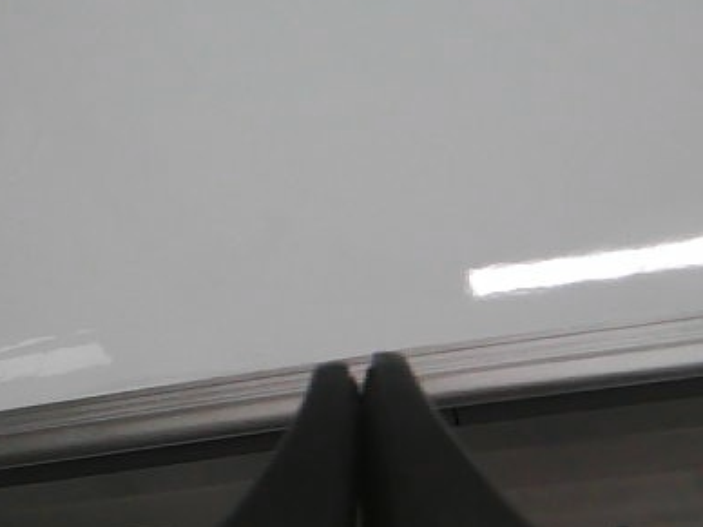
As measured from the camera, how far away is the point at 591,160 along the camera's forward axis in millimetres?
311

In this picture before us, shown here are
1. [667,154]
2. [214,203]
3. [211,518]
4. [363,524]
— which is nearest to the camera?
[363,524]

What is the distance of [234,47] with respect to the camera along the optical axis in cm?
34.3

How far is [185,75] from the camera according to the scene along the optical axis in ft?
1.142

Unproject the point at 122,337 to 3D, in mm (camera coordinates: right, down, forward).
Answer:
(-89, 28, 350)

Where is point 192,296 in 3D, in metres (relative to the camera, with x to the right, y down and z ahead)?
(-0.061, 0.012, 0.344)

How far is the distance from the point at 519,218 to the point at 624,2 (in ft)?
0.280

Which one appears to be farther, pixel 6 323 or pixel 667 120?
pixel 6 323

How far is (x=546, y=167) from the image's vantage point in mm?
314

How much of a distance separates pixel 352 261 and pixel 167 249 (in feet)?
0.243

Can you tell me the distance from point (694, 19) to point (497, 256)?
10.8cm

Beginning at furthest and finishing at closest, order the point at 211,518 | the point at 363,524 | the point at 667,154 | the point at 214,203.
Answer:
1. the point at 211,518
2. the point at 214,203
3. the point at 667,154
4. the point at 363,524

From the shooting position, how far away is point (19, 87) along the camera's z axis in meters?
0.366

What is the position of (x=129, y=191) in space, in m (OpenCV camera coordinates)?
(-0.088, -0.029, 0.352)

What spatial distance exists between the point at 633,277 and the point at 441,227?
0.226ft

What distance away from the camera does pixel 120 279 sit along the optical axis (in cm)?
35.2

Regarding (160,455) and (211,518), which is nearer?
(160,455)

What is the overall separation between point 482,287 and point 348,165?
0.067 meters

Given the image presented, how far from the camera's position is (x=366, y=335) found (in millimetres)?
328

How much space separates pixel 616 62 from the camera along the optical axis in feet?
1.014

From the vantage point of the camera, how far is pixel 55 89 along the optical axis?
0.362 meters

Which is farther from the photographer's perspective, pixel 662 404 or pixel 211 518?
pixel 211 518

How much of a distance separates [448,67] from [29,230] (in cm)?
18.0
